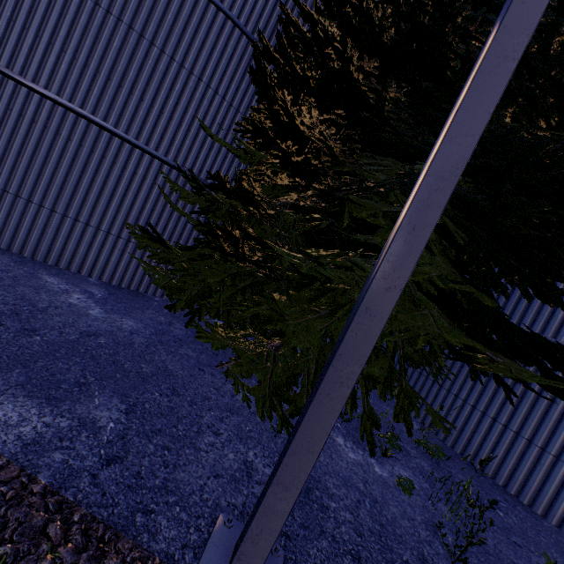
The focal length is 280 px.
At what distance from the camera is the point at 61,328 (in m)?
3.53

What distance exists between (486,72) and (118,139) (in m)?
5.88

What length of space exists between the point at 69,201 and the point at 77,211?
0.66 feet

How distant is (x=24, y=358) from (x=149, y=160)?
14.1 feet

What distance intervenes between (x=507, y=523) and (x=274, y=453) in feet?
12.1

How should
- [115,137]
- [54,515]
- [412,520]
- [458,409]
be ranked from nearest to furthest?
[54,515] → [412,520] → [115,137] → [458,409]

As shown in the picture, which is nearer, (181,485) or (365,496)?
(181,485)

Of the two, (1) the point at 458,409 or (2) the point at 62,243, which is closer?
(2) the point at 62,243

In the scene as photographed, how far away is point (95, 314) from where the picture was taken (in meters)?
4.30

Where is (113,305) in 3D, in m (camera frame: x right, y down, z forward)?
(-2.94, 0.41, 4.92)

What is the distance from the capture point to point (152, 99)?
5.40 m

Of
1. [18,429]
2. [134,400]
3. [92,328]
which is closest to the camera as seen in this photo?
[18,429]

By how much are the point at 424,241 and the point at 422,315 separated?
2.83 m

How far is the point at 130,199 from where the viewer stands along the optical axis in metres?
5.68

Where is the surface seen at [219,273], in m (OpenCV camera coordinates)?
(-1.08, -0.15, 4.89)

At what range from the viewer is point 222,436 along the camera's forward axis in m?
2.98

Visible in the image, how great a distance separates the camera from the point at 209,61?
5.64m

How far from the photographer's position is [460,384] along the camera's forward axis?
613 cm

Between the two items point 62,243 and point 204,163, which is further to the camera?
point 204,163

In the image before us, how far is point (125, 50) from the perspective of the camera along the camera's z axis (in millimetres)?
5055

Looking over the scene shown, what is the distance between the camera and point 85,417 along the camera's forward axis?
7.96 ft

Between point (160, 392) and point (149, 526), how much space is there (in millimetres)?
1509

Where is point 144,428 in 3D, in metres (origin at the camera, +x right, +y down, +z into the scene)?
(-1.27, 1.35, 2.60)
